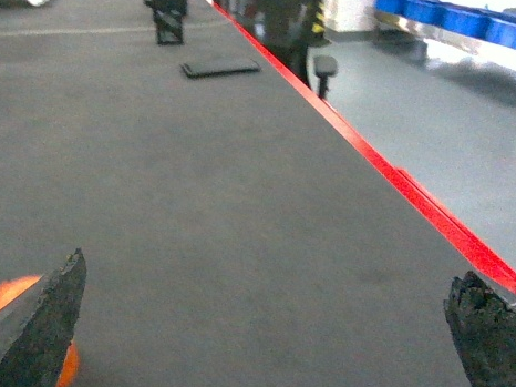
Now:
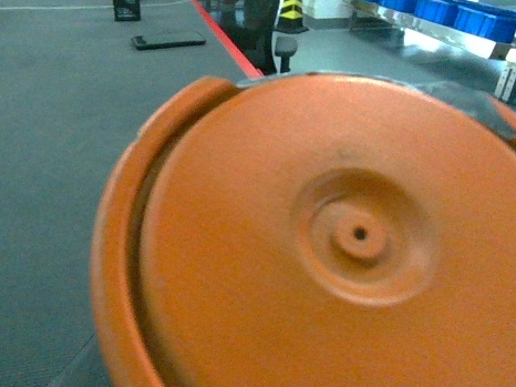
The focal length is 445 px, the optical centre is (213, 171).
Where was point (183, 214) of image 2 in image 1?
out of view
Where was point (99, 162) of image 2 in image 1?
[182, 219]
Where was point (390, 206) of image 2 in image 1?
out of view
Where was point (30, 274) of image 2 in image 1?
[138, 377]
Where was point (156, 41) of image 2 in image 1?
[208, 68]
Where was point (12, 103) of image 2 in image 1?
[70, 144]
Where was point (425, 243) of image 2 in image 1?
out of view
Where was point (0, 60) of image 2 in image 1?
[47, 92]
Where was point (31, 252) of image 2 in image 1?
[133, 345]
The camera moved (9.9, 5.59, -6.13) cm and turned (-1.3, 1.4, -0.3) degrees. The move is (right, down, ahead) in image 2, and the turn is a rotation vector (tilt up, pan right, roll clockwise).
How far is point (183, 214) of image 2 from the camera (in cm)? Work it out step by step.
Match in image 1: out of view, so can't triangulate
Estimated depth ≈ 7.2 cm
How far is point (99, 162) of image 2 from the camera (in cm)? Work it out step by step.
Match in image 1: (182, 219)
Lens distortion: small
Without the rotation = (182, 219) rotated by (1.3, -1.4, 0.3) degrees = (171, 209)
Disparity in x = 171 - 99 = 72 px
Pixels from centre = 171 - 213 = -42 px
Depth = (focal length * move right - pixels from centre * move ahead) / disparity = (445 * 9.9 - (-42) * (-6.13)) / 72 = (4405.5 - 257.46) / 72 = 4148.04 / 72 = 57.6 cm
